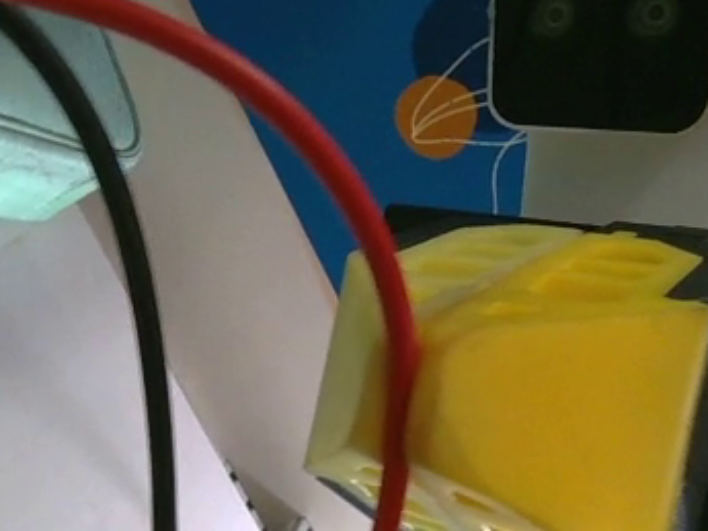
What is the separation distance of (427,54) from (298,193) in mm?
145

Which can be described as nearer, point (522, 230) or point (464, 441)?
point (464, 441)

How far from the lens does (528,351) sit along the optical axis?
3.35 inches

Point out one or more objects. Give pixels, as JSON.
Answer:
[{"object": "red cable", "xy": [390, 491]}, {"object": "black cable", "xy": [156, 478]}]

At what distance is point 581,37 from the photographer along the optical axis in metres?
0.154

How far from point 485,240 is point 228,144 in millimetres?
554

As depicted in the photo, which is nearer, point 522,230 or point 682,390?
point 682,390

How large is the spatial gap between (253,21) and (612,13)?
52.1 centimetres

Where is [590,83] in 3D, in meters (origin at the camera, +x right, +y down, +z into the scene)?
(0.044, -0.033, 0.156)

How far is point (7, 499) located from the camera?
42.7cm

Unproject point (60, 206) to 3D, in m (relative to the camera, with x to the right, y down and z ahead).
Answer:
(-0.198, -0.040, 0.542)

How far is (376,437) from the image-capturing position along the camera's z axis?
0.279ft

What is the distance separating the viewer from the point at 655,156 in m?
0.163

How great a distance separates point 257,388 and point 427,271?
2.009 feet

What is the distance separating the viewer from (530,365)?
8.5 centimetres

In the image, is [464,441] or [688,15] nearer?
[464,441]

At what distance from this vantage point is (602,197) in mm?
171

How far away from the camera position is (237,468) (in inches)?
28.66
